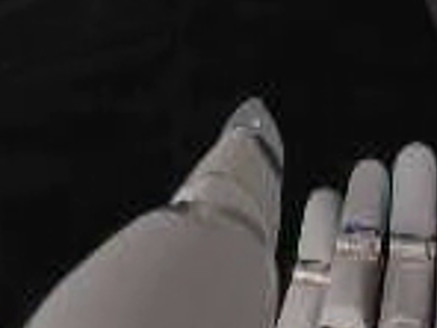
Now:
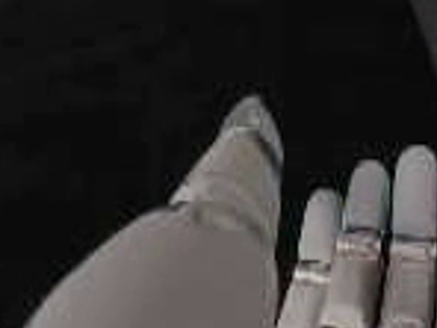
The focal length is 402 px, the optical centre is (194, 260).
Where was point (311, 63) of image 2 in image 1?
[331, 74]
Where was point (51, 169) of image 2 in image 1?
[71, 172]
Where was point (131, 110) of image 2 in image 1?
[152, 116]
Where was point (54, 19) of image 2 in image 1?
[76, 22]
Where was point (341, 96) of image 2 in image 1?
[360, 107]
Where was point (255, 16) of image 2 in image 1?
[276, 25]
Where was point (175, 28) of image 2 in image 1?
[196, 35]
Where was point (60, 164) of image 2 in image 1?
[80, 166]
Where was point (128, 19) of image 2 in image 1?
[149, 24]
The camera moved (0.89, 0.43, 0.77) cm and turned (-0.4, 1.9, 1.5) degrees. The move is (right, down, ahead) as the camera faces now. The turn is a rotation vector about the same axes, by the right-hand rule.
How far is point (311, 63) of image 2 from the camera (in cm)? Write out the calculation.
Same point in image 1: (331, 74)
Lens distortion: too large to triangulate
Depth by eye ≈ 81.7 cm
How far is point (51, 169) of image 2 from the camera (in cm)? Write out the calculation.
Same point in image 1: (71, 172)
Lens distortion: too large to triangulate
Depth by eye ≈ 86.4 cm
